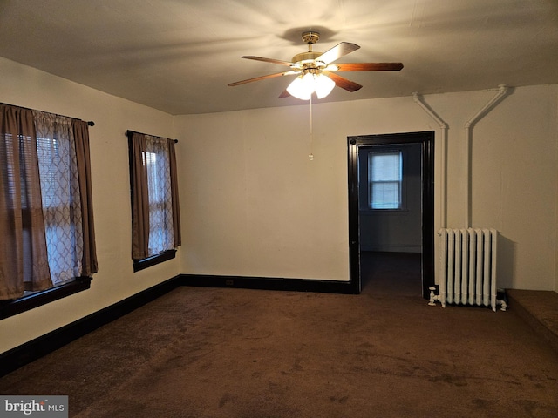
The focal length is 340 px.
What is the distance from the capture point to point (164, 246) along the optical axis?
15.0 ft

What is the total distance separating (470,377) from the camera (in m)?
2.47

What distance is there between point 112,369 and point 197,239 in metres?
2.41

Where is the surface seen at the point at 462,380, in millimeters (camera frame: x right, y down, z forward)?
(1327, 1239, 2441)

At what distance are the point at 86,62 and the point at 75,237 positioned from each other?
1.59 metres

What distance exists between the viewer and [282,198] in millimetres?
4629

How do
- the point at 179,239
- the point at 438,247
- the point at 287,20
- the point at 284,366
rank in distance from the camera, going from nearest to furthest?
the point at 287,20
the point at 284,366
the point at 438,247
the point at 179,239

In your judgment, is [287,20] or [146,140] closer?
[287,20]

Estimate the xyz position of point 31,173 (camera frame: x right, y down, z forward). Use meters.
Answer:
(-2.01, -0.29, 2.75)

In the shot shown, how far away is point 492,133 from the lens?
390 centimetres

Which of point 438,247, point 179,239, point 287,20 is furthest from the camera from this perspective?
point 179,239

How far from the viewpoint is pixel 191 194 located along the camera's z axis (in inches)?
195

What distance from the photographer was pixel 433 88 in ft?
12.4

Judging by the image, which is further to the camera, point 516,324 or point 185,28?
point 516,324

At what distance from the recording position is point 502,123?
12.7 ft

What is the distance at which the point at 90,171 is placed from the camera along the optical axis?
134 inches

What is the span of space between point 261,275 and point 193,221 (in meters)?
1.28

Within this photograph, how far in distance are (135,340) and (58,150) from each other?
1907mm

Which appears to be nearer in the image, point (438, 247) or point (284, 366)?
point (284, 366)

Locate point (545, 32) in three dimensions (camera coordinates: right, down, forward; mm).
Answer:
(1845, -1223, 2338)

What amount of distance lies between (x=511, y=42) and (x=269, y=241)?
334 centimetres

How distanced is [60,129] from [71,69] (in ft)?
1.79

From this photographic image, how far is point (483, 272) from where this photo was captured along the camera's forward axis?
3811 mm
